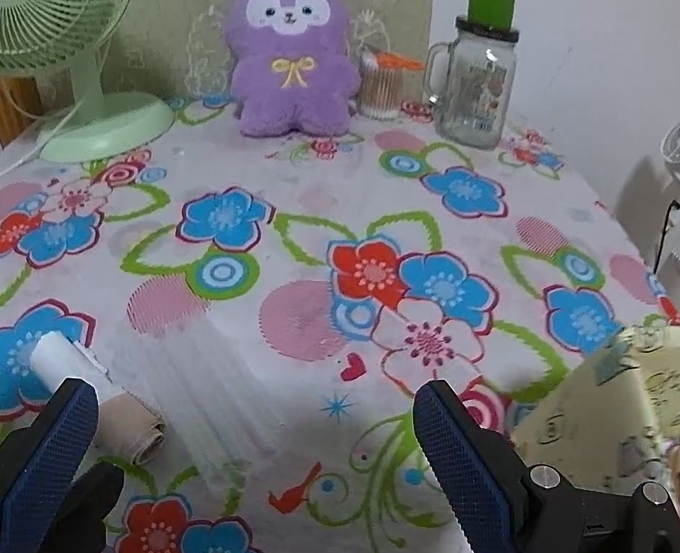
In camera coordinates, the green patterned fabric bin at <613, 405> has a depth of 12.9 centimetres.
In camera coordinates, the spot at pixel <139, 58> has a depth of 49.3 centimetres.
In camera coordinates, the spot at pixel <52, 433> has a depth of 7.6 centimetres.
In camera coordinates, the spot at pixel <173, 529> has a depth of 16.1 centimetres.
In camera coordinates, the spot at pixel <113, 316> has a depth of 24.7 centimetres.
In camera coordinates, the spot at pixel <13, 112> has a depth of 46.2 centimetres.
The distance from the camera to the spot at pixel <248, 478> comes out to 18.6 centimetres.
